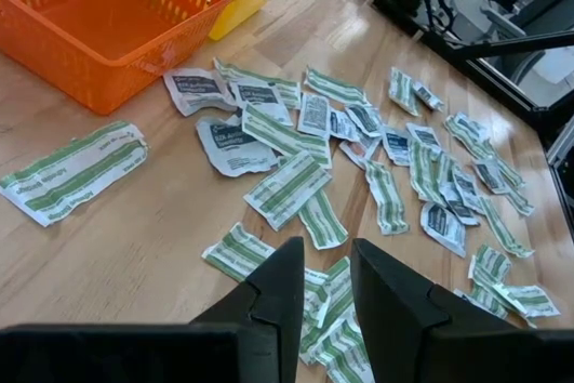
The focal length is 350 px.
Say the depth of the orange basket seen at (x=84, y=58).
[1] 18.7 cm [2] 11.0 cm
[1] 18.7 cm
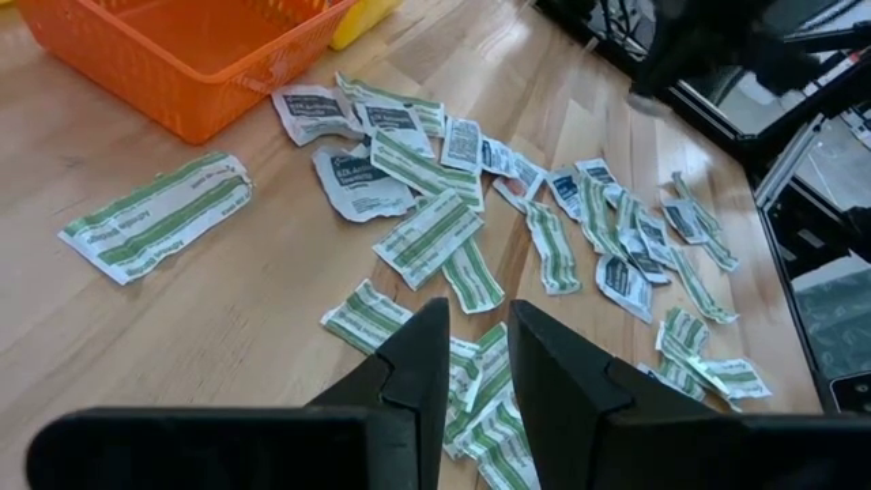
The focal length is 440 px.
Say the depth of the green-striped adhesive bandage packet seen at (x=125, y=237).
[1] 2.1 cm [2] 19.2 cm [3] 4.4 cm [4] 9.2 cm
[2] 19.2 cm
